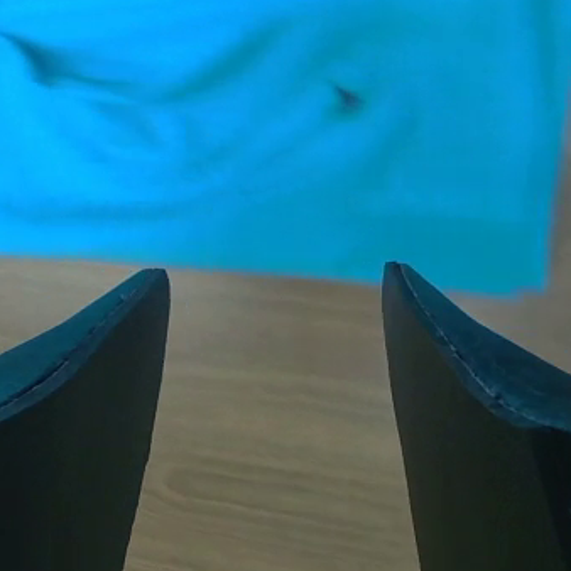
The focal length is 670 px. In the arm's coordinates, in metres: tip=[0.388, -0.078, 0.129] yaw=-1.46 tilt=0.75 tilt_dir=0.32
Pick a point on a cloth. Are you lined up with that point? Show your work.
Cloth: at (171, 26)
Where the gripper would land if lowered straight down: (332, 213)
Error right in the image ≈ -0.058 m
Error up in the image ≈ 0.067 m
Image right, in the arm's axes = (cos(yaw), sin(yaw)) = (cos(-1.46), sin(-1.46)) = (0.111, -0.994)
Image up, in the arm's axes = (-sin(yaw), cos(yaw)) = (0.994, 0.111)
Move = error right × image right + error up × image up = -0.058 × (0.111, -0.994) + 0.067 × (0.994, 0.111) = (0.060, 0.065) m
New position = tip + move = (0.388, -0.078) + (0.060, 0.065) = (0.448, -0.013) m
Distance to move = √(0.060² + 0.065²) = 0.088 m
Lined up (within 0.02 m)? 0.088 ≥ 0.02, so no
